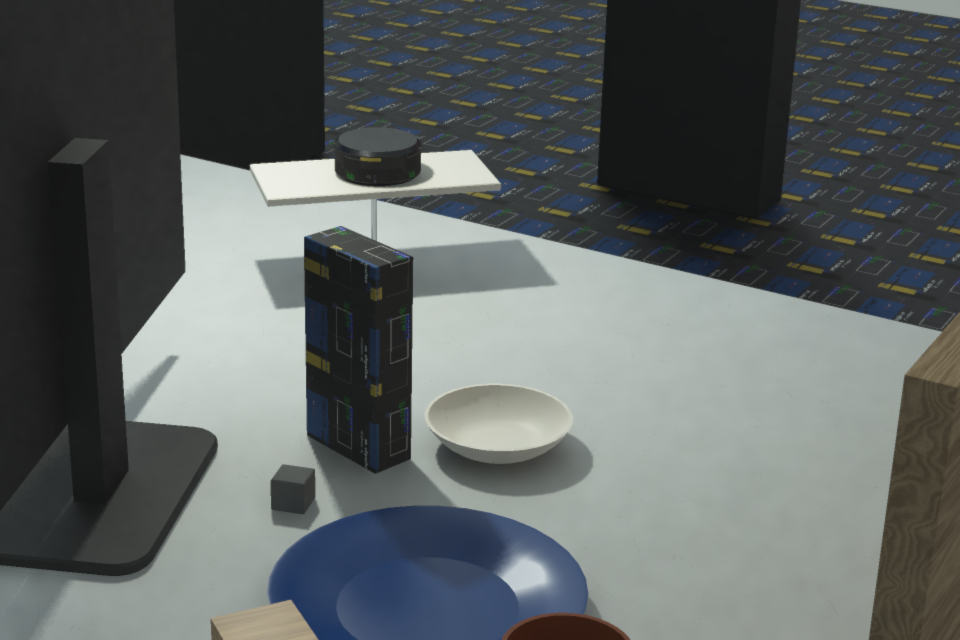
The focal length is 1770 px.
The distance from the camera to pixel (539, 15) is 5.27 m.
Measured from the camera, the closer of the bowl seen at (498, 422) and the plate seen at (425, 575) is the plate.
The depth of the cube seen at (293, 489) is 1.34 m.
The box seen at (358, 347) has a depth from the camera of 1.38 m.
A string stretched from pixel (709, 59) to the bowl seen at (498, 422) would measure 2.30 m.
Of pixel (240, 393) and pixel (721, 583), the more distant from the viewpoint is pixel (240, 393).
